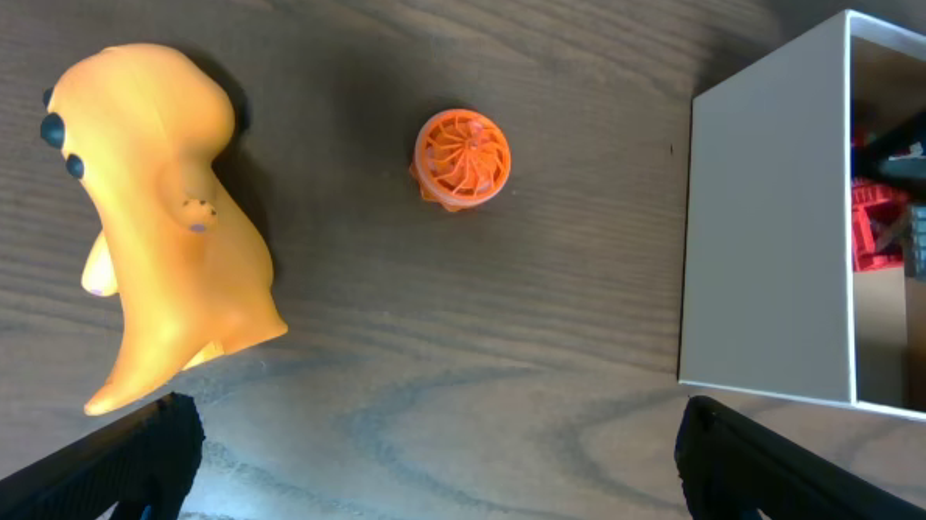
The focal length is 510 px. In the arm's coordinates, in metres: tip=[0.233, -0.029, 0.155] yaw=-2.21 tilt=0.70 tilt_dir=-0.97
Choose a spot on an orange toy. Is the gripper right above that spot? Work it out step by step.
Orange toy: at (139, 120)
Where the gripper would land: (343, 373)
Offset right in the picture ~ -0.088 m
Offset up in the picture ~ 0.098 m
Picture right, in the arm's axes = (cos(yaw), sin(yaw)) = (cos(-2.21), sin(-2.21)) = (-0.597, -0.803)
Picture up, in the arm's axes = (-sin(yaw), cos(yaw)) = (0.803, -0.597)
Move = offset right * picture right + offset up * picture up = -0.088 * (-0.597, -0.803) + 0.098 * (0.803, -0.597) = (0.131, 0.012) m
Goal = tip + move = (0.233, -0.029) + (0.131, 0.012) = (0.364, -0.017) m
Length of the move = sqrt(0.131**2 + 0.012**2) = 0.132 m
Lined up (within 0.02 m)? 0.132 >= 0.02, so no
